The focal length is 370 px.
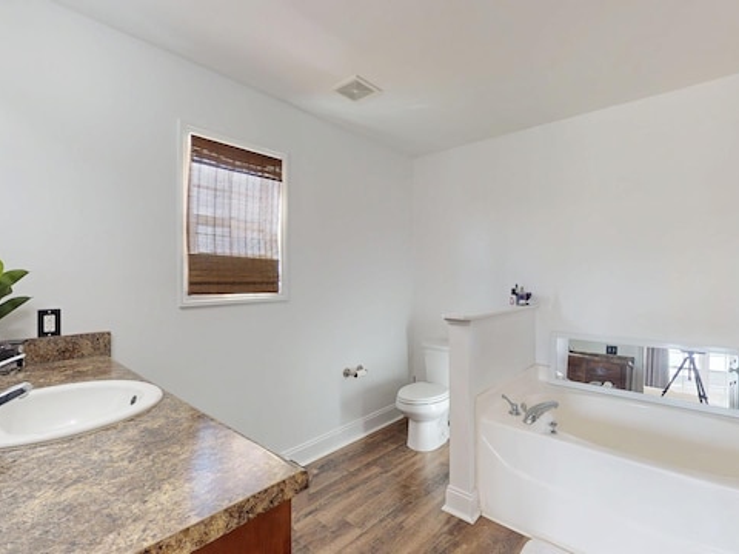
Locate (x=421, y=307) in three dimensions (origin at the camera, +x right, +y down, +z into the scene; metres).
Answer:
(0.48, 0.28, 3.49)

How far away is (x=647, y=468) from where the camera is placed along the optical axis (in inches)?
60.9

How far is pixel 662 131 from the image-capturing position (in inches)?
91.4

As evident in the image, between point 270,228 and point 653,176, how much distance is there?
2462 mm

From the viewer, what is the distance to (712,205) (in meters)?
2.18

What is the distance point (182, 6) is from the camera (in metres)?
1.58

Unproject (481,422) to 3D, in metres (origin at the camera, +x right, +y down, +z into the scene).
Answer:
(0.62, 0.81, 2.06)

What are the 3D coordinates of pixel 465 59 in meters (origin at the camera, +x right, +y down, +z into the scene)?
(0.51, -1.15, 1.96)

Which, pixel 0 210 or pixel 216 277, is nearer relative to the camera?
pixel 0 210

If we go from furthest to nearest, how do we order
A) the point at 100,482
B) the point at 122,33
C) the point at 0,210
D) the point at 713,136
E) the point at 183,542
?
1. the point at 713,136
2. the point at 122,33
3. the point at 0,210
4. the point at 100,482
5. the point at 183,542

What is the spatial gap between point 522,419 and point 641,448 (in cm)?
85

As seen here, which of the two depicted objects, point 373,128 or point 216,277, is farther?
point 373,128

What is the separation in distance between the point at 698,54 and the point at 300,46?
2020 millimetres

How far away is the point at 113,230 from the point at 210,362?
0.84 metres

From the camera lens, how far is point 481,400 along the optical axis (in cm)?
214

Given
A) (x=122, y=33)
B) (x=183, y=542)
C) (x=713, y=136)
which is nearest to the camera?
(x=183, y=542)

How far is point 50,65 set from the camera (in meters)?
1.56

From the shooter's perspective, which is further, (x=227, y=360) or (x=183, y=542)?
(x=227, y=360)

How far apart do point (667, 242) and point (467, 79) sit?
159cm

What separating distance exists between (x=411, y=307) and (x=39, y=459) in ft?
9.75

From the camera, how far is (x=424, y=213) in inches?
137

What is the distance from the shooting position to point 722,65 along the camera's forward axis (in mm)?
2005

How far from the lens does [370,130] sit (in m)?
2.88
